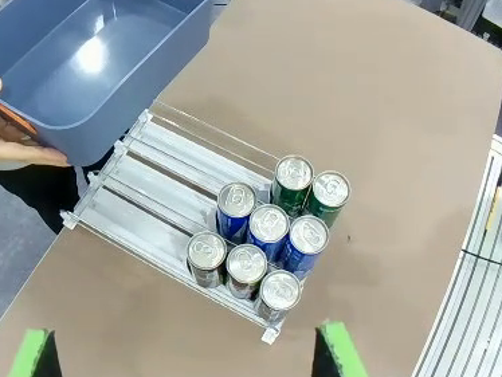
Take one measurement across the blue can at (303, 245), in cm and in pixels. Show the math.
True size: about 4.5 cm
Edges: (289, 238), (320, 254)
Apparent size = sqrt((320 - 289)^2 + (254 - 238)^2) = 35 px
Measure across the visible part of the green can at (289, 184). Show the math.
True size: about 4.8 cm
Edges: (274, 180), (309, 189)
Apparent size = sqrt((309 - 274)^2 + (189 - 180)^2) = 36 px
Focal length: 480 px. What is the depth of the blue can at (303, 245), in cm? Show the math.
Depth = focal length * true size / apparent size = 480 * 4.5 / 35 = 61.7 cm
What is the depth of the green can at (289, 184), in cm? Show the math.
Depth = focal length * true size / apparent size = 480 * 4.8 / 36 = 64.0 cm
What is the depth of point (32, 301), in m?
0.723
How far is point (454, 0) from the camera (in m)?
2.105
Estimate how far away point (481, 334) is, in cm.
77.3
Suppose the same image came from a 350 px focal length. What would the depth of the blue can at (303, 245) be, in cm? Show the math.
Depth = focal length * true size / apparent size = 350 * 4.5 / 35 = 45.0 cm
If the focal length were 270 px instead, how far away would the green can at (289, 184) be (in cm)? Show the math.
Depth = focal length * true size / apparent size = 270 * 4.8 / 36 = 36.0 cm
